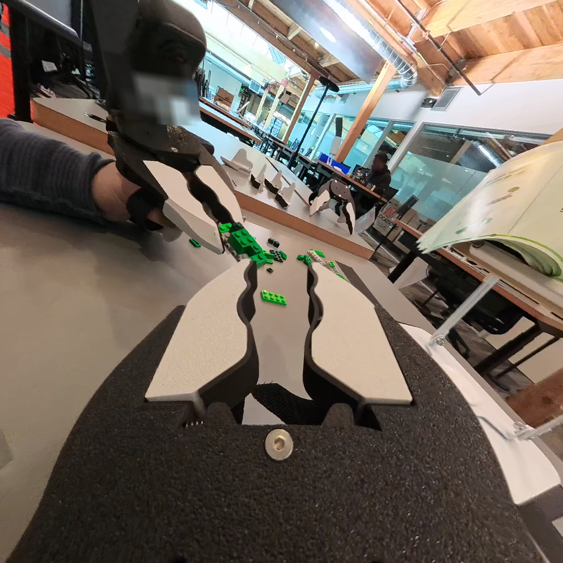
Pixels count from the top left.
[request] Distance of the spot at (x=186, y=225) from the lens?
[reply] 0.6 feet.
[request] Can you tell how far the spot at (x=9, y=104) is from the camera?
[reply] 4.8 feet.
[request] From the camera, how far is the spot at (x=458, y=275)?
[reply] 5.2 feet.
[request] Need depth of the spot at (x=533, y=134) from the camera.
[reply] 10.5 feet.
